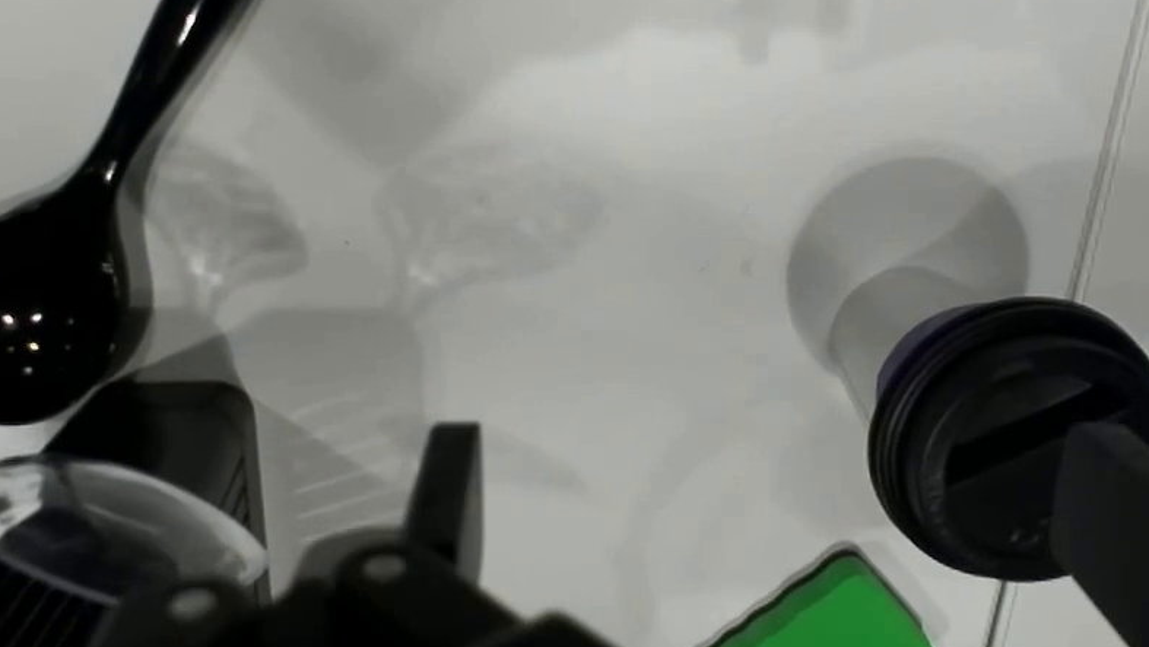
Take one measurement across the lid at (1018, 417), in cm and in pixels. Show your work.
True size ≈ 7.6 cm
Edge pixels: (909, 540), (1107, 317)
Size in pixels = √((1107 − 909)² + (540 − 317)²) = 298 px
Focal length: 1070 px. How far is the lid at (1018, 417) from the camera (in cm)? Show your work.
Distance from the camera = focal length × true size / size in pixels = 1070 × 7.6 / 298 = 27.3 cm
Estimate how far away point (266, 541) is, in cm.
38.7
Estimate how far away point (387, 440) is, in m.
0.378
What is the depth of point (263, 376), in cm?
36.7
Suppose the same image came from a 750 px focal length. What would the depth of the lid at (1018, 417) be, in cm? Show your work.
Distance from the camera = focal length × true size / size in pixels = 750 × 7.6 / 298 = 19.1 cm
